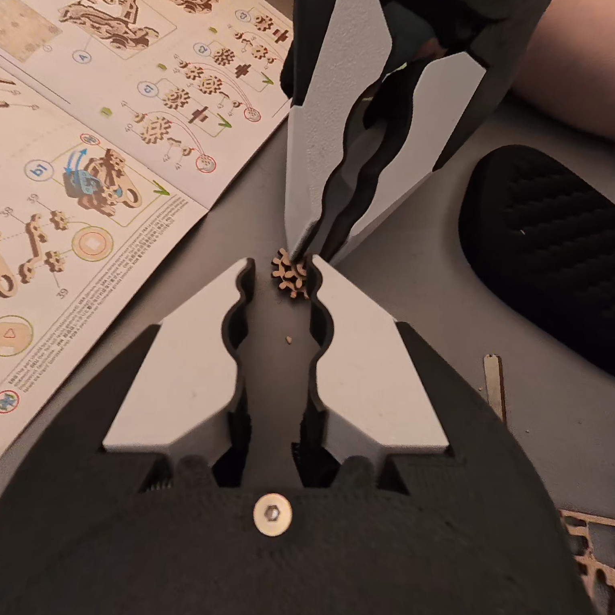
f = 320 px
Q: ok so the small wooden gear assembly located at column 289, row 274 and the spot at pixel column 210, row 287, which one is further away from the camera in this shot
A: I think the small wooden gear assembly located at column 289, row 274.
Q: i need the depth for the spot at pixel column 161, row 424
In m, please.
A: 0.067 m from the camera.
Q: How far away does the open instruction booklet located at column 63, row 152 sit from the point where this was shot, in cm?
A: That's 12.8 cm.
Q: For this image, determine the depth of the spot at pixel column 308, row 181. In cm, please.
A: About 12.9 cm.
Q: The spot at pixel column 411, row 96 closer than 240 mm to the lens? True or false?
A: true
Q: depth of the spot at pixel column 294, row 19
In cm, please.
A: Approximately 10.7 cm.
